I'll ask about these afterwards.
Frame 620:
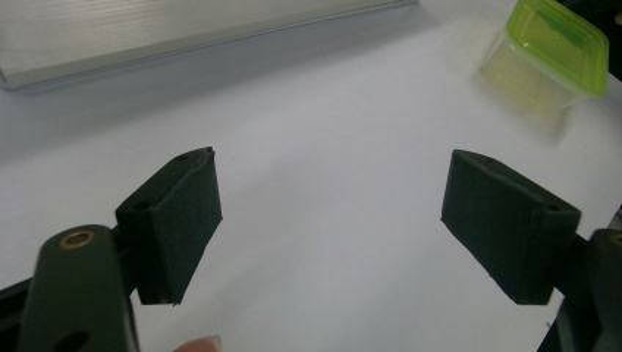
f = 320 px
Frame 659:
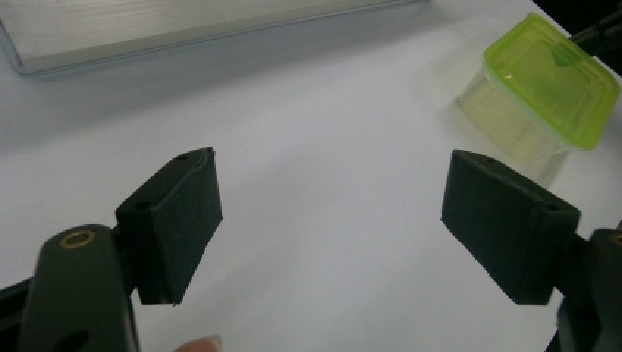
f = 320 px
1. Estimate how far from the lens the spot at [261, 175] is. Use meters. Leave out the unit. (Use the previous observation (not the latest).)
0.204
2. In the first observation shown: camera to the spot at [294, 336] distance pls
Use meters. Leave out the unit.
0.164
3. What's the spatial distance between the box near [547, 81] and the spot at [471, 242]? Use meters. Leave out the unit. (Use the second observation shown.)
0.260
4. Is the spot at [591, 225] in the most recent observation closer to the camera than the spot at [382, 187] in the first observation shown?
No
